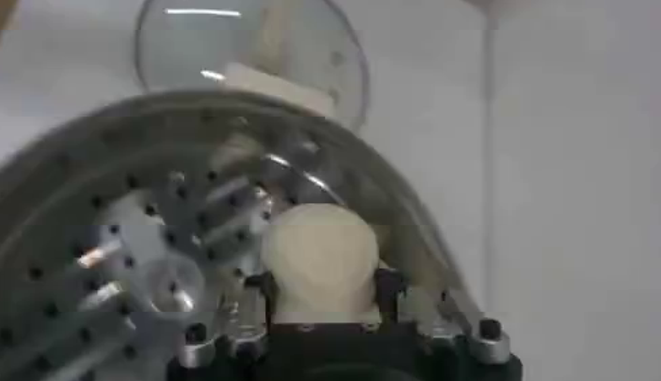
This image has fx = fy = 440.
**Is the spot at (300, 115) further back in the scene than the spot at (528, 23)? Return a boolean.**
False

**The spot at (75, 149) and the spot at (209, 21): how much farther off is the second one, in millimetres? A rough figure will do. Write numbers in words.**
Two hundred seventy-seven millimetres

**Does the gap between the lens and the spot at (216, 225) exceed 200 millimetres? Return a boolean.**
True

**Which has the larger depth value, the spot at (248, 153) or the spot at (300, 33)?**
The spot at (300, 33)

